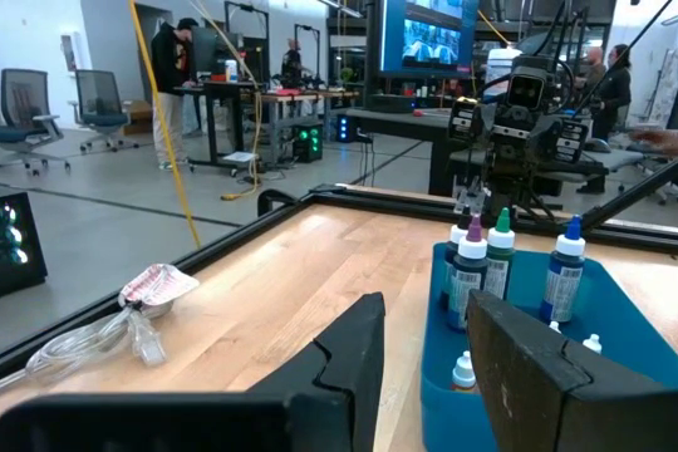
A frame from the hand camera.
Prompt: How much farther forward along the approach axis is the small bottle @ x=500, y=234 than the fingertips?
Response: 0.313 m

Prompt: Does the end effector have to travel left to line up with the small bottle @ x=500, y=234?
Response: No

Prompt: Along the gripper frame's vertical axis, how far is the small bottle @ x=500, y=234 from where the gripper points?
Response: Down by 0.098 m

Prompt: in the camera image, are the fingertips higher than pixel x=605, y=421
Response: Yes

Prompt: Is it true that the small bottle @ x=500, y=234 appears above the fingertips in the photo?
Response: Yes

